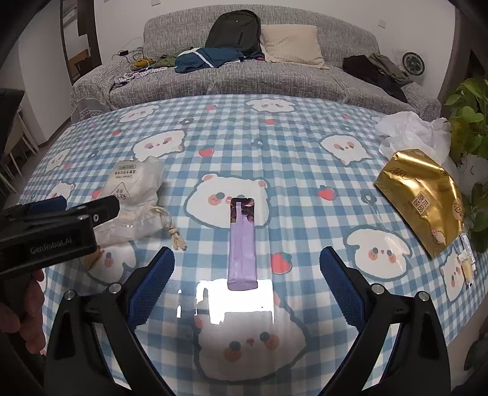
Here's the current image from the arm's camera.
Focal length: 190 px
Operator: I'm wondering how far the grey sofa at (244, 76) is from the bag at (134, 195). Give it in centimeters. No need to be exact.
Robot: Straight line: 78 cm.
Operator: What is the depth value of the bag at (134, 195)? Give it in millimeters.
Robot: Approximately 177 mm.
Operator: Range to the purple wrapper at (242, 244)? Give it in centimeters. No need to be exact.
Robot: 18 cm, roughly.
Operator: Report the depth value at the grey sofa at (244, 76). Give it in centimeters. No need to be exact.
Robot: The grey sofa at (244, 76) sits about 73 cm away.
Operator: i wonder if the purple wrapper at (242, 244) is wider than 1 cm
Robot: Yes.
